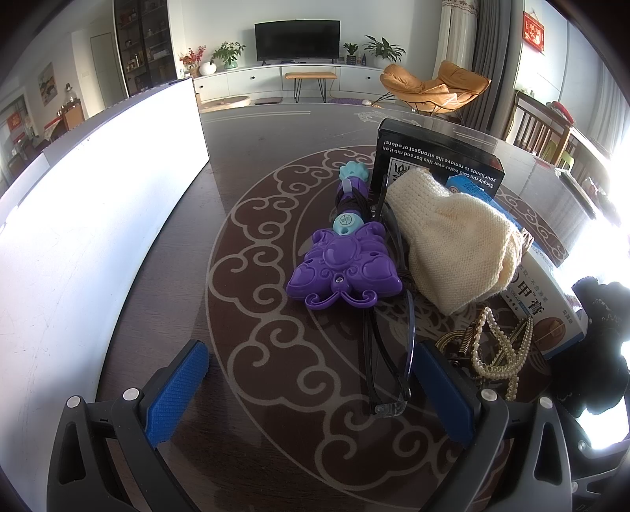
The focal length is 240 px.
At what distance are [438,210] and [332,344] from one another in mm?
94

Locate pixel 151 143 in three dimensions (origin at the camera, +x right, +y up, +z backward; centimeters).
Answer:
(-11.9, 9.7, -13.4)

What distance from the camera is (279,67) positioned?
1.84 metres

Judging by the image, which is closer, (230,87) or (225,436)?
(225,436)

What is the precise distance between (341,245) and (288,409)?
8.6cm

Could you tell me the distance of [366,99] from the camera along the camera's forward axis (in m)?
2.07

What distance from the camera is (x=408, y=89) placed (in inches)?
51.14

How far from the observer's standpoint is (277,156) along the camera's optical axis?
0.776ft

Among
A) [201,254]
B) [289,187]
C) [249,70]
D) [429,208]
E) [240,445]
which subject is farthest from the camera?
[249,70]

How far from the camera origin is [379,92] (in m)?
2.00

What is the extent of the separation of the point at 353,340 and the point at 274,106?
43.4 cm

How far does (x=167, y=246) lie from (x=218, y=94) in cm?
291.1

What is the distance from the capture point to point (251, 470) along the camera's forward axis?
0.08 metres

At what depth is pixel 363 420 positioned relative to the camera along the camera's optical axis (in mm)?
96

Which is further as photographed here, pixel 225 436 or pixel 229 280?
pixel 229 280

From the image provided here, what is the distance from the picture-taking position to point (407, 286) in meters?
0.12

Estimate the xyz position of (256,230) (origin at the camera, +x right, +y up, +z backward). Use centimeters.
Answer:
(-3.7, 3.0, -16.8)
